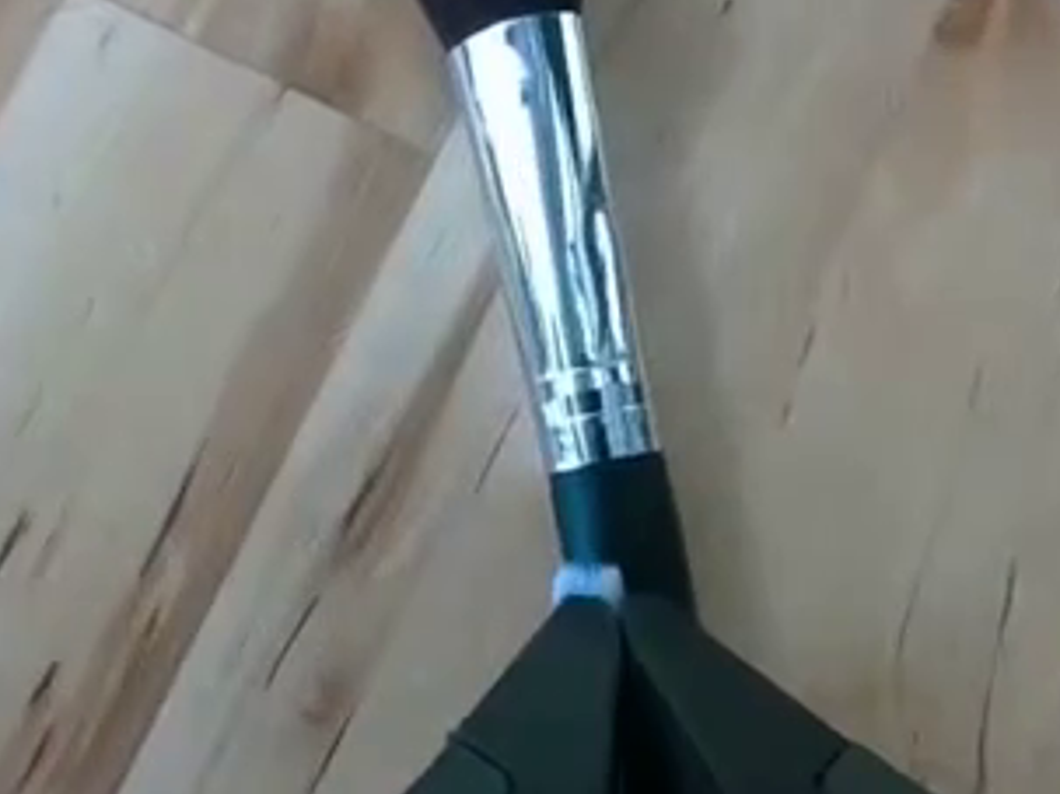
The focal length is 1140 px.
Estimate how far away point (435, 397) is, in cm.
11.1
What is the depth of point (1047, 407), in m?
0.112
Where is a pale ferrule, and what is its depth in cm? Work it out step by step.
Pixel: (523, 64)
Opposite edges: (512, 22), (599, 458)
Apparent size = √((599 - 512)² + (458 - 22)²) = 445 px
True size ≈ 4.2 cm
Distance from the camera = focal length · true size / apparent size = 1140 · 4.2 / 445 = 10.8 cm
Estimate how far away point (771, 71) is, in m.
0.113
